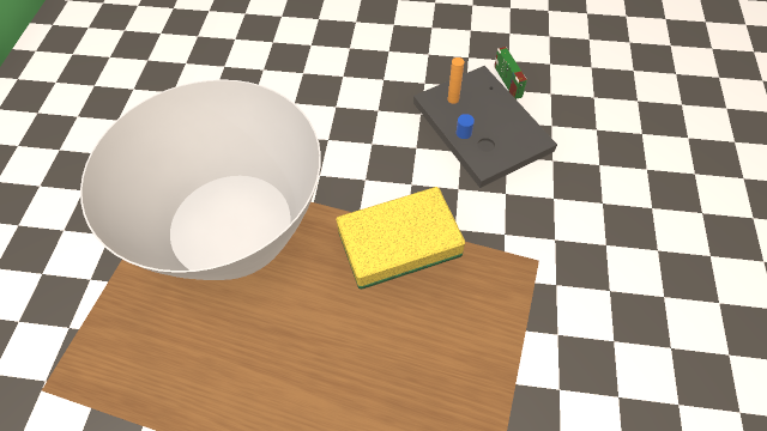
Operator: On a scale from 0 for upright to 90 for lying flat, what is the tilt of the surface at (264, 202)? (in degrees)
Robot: 90 degrees
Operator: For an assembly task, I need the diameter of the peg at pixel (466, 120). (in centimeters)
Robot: 1.7 cm
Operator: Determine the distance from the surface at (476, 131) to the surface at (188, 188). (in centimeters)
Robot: 30.0 cm
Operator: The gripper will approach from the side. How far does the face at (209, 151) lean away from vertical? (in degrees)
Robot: 25 degrees
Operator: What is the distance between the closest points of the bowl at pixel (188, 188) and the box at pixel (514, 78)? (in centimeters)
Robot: 24.8 cm
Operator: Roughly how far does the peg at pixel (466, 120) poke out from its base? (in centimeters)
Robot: 2.0 cm
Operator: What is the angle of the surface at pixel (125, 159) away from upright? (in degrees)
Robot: 21 degrees
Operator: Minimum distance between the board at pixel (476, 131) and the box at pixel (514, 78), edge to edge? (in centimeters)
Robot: 0.6 cm
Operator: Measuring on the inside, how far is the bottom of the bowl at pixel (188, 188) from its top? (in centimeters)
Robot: 9.5 cm
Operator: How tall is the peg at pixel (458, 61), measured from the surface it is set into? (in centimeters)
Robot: 5.5 cm
